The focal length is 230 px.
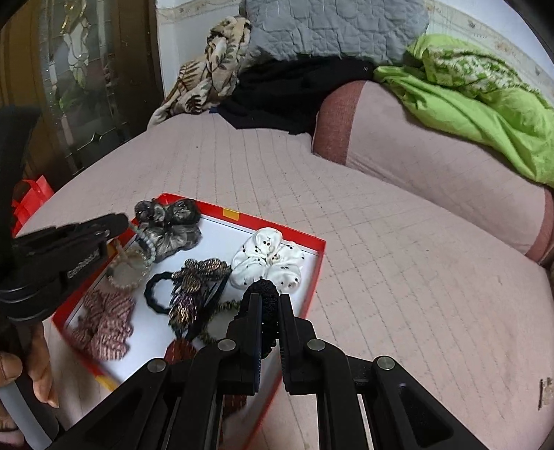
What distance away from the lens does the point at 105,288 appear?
0.22 metres

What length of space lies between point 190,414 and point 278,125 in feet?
2.08

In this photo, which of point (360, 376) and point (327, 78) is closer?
point (360, 376)

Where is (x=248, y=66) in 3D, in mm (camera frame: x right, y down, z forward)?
(-80, -502, 585)

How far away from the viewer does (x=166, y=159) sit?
475 mm

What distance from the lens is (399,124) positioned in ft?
1.40

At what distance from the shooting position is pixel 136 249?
0.27m

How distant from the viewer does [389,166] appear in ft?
1.56

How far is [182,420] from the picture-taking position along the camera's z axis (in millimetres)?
38

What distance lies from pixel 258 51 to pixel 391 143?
460 millimetres

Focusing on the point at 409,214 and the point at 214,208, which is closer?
the point at 214,208

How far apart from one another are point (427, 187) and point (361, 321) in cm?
39.2

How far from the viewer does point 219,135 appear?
54.8 cm

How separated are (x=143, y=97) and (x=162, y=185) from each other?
2.692ft

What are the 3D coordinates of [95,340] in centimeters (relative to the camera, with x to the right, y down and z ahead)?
(-18.3, 11.4, 15.1)

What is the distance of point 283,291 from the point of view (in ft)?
0.77

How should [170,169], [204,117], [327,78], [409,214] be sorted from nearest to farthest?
[409,214] < [170,169] < [327,78] < [204,117]

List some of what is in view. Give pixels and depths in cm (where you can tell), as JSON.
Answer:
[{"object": "green blanket", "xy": [483, 97]}, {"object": "small clip", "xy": [544, 390]}, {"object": "grey quilt", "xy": [328, 20]}, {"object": "pale bead bracelet", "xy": [146, 241]}, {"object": "white scrunchie", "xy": [268, 257], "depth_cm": 25.6}, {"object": "checked scrunchie", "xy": [104, 324], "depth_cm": 16.3}]
